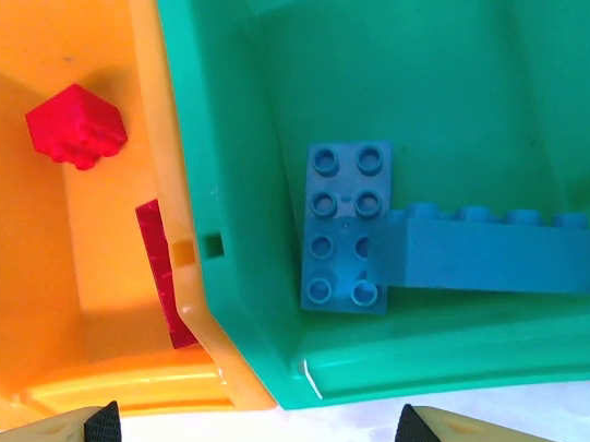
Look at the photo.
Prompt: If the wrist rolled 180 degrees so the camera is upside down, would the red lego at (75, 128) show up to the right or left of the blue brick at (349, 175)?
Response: Right.

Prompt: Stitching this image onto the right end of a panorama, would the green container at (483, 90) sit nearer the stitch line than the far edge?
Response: No.

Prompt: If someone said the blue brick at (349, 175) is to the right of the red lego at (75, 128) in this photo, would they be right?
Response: Yes.

